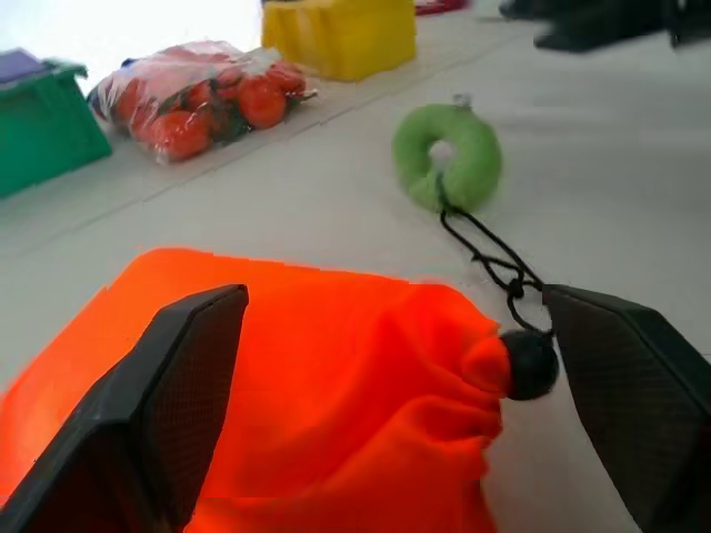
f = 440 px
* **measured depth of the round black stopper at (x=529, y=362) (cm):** 9.3
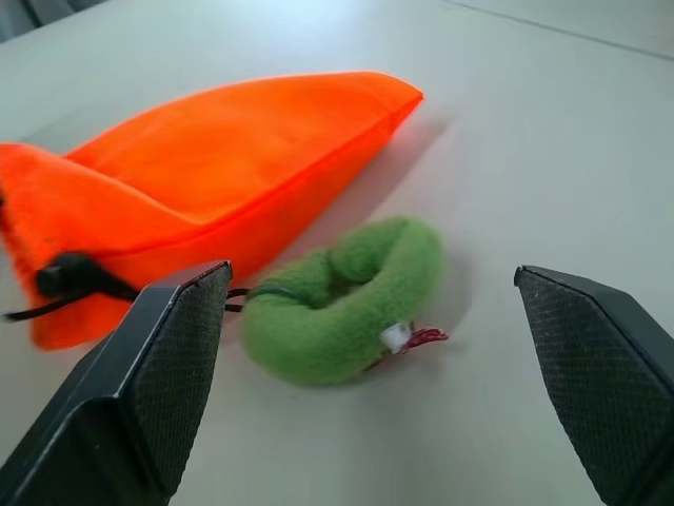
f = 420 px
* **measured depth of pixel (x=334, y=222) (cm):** 18.8
